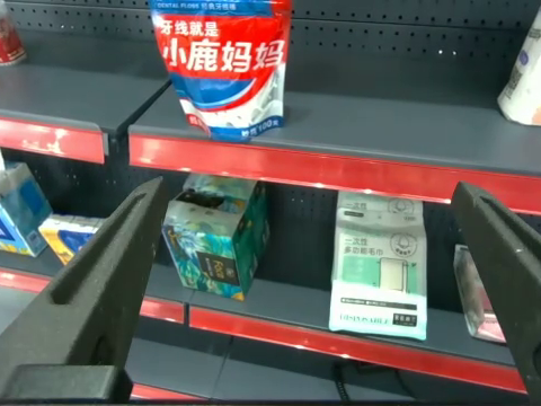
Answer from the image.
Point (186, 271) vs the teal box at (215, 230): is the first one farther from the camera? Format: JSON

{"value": true}

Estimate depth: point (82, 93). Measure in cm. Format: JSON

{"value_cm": 57.2}

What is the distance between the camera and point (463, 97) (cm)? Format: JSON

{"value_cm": 51.3}

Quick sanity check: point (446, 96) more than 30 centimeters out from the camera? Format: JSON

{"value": true}

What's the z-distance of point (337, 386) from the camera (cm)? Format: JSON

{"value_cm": 102.2}

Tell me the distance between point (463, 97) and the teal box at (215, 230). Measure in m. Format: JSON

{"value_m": 0.444}

